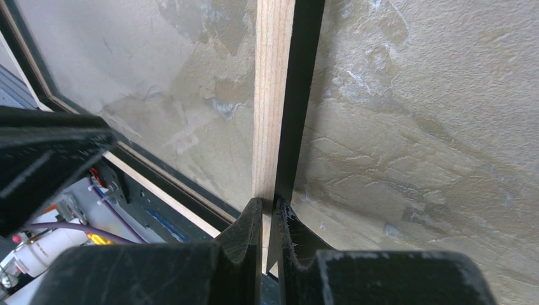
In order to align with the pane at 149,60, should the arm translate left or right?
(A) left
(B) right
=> A
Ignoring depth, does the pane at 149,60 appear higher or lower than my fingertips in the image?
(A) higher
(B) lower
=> A
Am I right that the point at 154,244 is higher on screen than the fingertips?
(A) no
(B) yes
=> A
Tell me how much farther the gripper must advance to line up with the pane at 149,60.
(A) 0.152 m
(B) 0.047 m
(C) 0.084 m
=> C
